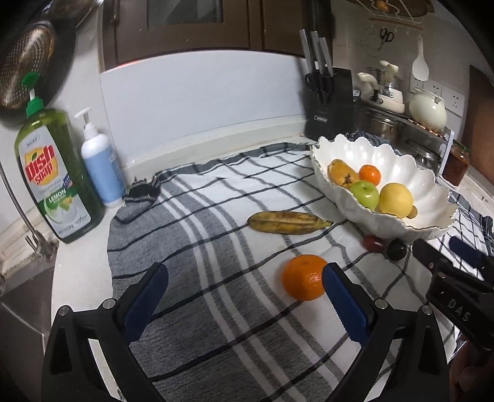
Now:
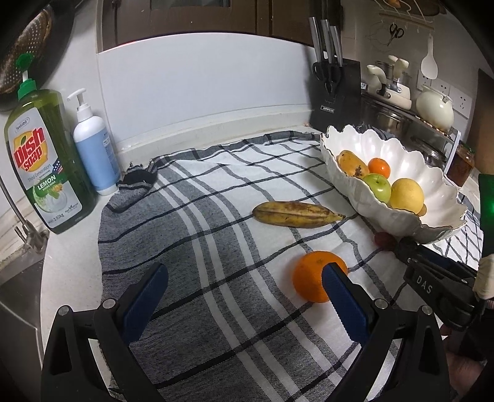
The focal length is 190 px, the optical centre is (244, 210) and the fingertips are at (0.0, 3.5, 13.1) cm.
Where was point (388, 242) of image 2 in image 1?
[376, 245]
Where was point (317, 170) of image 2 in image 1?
[309, 180]
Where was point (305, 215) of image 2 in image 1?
[295, 223]
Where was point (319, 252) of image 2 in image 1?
[306, 255]
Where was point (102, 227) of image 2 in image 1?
[111, 237]
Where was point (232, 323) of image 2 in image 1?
[229, 319]
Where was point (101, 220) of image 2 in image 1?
[109, 230]
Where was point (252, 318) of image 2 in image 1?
[247, 314]
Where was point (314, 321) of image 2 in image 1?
[303, 318]
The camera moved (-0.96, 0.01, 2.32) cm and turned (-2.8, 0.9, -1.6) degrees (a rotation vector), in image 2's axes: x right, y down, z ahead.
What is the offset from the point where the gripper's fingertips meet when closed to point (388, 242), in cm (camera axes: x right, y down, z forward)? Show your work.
Match in image 1: (376, 245)
Lens distortion: too large to triangulate
Estimated depth ~ 17.9 cm
Right of the camera ~ 17.4 cm
Down from the camera ~ 3.9 cm
From the fingertips = (right, down, depth) - fingertips = (17.4, 3.9, 17.9) - (0.0, 3.5, 13.1) = (17.4, 0.4, 4.8) cm
If I closed now, would that point be between the fingertips? no
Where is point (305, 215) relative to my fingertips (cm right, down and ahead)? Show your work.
Match in image 1: (295, 223)
Lens distortion: small
With the camera's turn undone = (295, 223) rotated by (2.8, -0.9, 1.6) degrees = (291, 215)
Parallax in x = 291 - 305 = -14 px
Pixels from centre = 291 - 244 = 47 px
Depth = (focal length * move right - pixels from centre * move ahead) / parallax = (190 * (-0.96) - 47 * 2.32) / (-14) = (-182.4 - 109.04) / (-14) = -291.44 / (-14) = 20.8 cm
Right of the camera ~ 6.9 cm
Down from the camera ~ 0.6 cm
From the fingertips = (right, down, depth) - fingertips = (6.9, 0.6, 20.8) - (0.0, 3.5, 13.1) = (6.9, -2.9, 7.7) cm
If I closed now, would that point be between the fingertips? no
